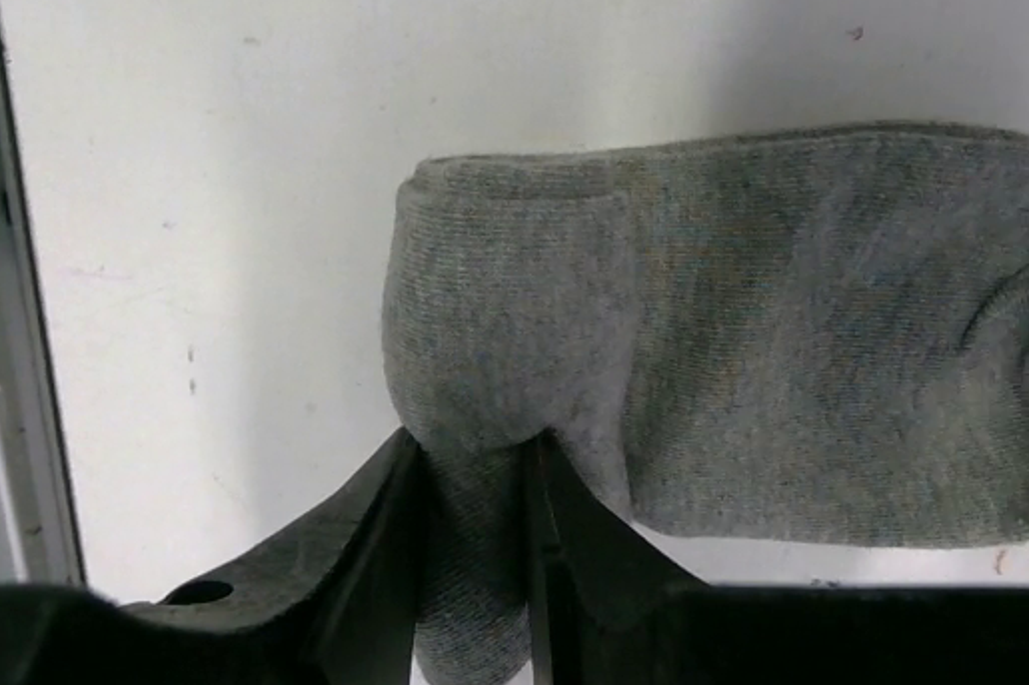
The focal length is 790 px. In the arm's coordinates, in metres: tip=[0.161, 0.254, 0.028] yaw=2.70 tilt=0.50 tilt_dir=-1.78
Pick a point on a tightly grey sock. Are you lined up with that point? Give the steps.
Tightly grey sock: pixel (848, 336)
Spot straight below the gripper: (473, 445)
Gap right in the picture ≈ 0.069 m
Gap up in the picture ≈ 0.020 m
Picture right, in the arm's axes = (cos(yaw), sin(yaw)) = (cos(2.70), sin(2.70)) = (-0.904, 0.427)
Picture up, in the arm's axes = (-sin(yaw), cos(yaw)) = (-0.427, -0.904)
Move = gap right × picture right + gap up × picture up = 0.069 × (-0.904, 0.427) + 0.020 × (-0.427, -0.904) = (-0.071, 0.011) m
Goal = tip + move = (0.161, 0.254) + (-0.071, 0.011) = (0.090, 0.265) m
Length of the move = √((-0.071)² + 0.011²) = 0.072 m
Lined up (within 0.02 m)? 0.072 ≥ 0.02, so no
